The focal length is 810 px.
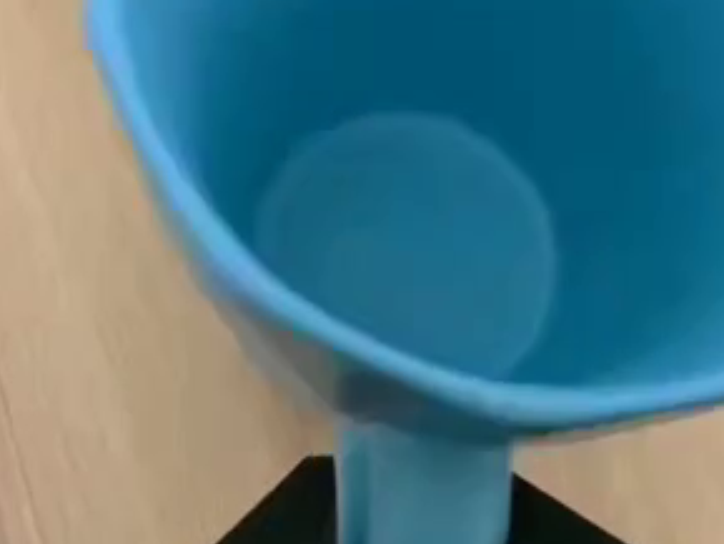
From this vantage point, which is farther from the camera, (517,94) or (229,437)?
(229,437)

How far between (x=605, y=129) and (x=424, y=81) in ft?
0.095

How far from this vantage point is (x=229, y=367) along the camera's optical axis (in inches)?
6.20

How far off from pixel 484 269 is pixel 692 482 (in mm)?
71

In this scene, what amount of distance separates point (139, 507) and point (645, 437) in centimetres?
10.1

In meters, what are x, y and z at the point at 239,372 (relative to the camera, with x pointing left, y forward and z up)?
(0.024, 0.157, -0.020)

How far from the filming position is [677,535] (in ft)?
0.519

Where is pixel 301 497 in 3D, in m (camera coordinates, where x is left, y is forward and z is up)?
(0.007, 0.089, -0.025)

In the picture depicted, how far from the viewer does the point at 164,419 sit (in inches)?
6.02

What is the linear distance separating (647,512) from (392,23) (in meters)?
0.105

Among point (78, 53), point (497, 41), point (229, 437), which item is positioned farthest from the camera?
point (78, 53)

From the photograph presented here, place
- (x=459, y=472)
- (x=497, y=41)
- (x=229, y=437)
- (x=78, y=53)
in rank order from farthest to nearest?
(x=78, y=53) > (x=229, y=437) > (x=497, y=41) > (x=459, y=472)

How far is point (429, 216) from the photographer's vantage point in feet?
0.434

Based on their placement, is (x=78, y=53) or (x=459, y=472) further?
(x=78, y=53)

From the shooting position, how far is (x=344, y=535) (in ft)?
0.271

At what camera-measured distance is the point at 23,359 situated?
0.153m

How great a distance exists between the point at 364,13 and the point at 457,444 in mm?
70

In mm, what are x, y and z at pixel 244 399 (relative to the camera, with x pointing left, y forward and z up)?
(23, 156, -25)

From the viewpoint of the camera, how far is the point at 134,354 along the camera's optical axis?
0.156m

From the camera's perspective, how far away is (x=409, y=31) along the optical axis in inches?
4.86

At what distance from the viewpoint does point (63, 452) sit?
14.9cm

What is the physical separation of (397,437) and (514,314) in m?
0.054

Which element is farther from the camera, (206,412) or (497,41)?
(206,412)
